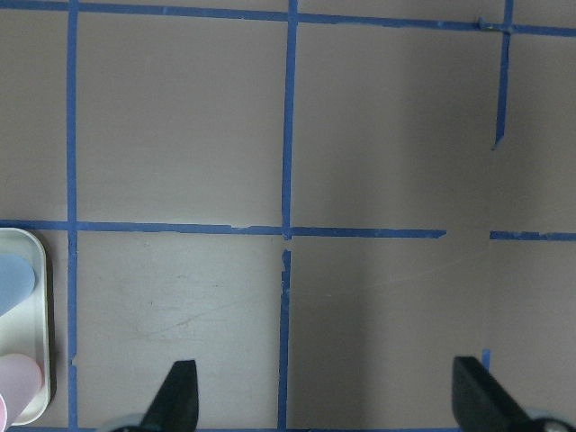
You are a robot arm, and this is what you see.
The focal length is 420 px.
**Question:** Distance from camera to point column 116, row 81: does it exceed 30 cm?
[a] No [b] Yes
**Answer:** b

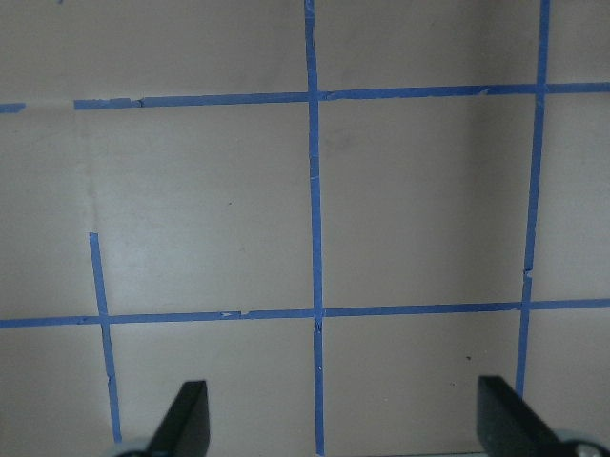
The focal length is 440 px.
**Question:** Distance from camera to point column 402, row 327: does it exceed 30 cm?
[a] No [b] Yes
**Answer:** b

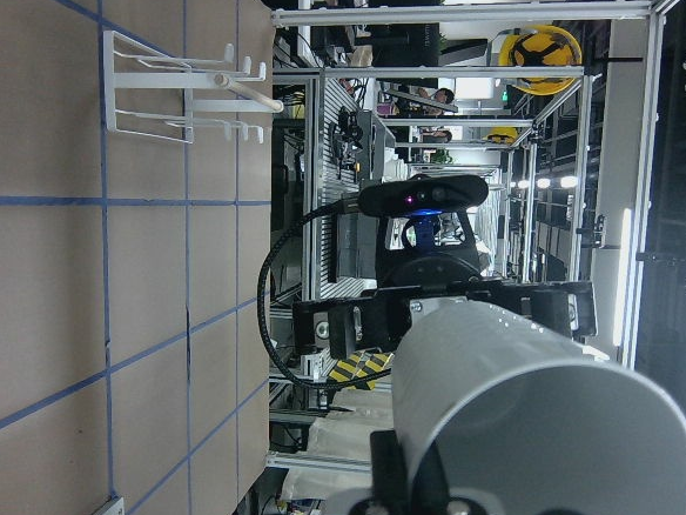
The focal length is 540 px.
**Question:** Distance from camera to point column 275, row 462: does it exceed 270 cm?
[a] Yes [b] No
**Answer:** b

